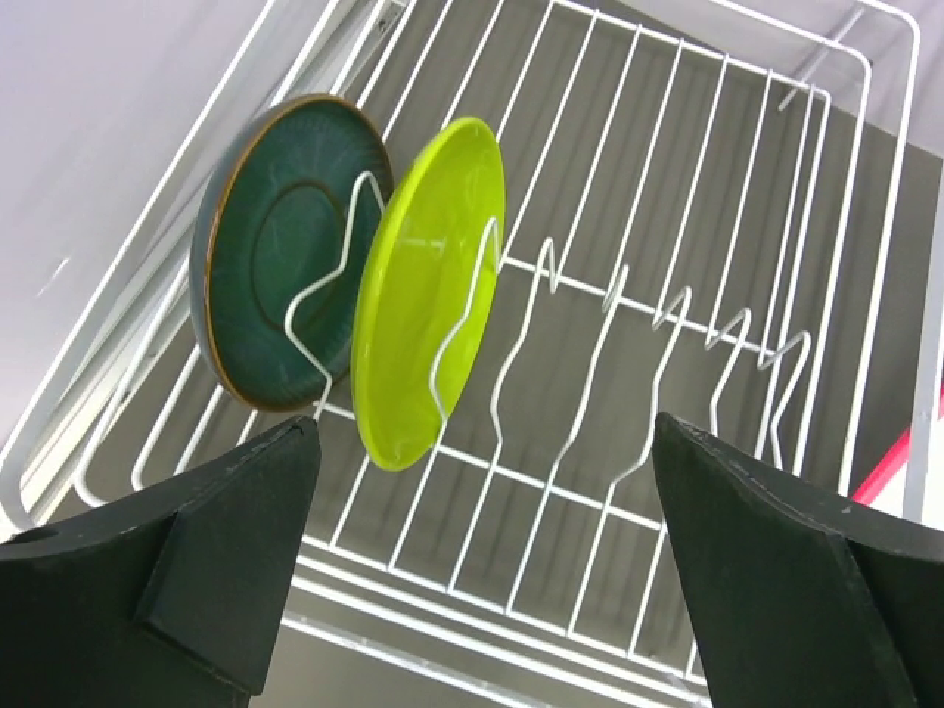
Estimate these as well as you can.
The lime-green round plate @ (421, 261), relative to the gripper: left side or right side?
left
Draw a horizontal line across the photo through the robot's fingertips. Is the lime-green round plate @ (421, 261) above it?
yes
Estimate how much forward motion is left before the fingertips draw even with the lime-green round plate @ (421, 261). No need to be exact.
roughly 0.08 metres
